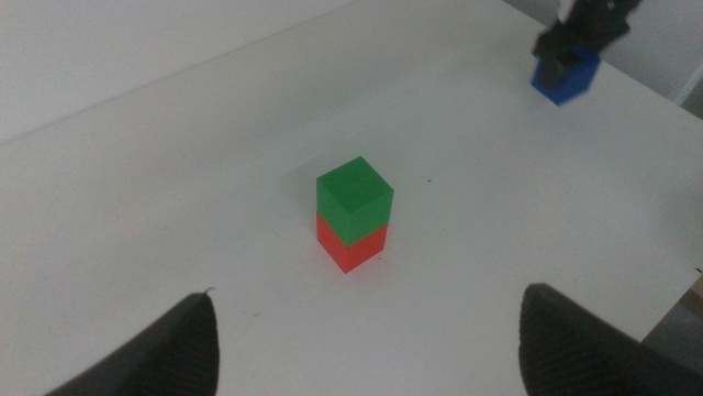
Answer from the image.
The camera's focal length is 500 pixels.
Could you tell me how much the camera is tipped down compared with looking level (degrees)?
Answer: 51
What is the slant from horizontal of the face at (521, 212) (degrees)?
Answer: 0
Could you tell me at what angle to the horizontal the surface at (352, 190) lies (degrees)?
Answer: 7
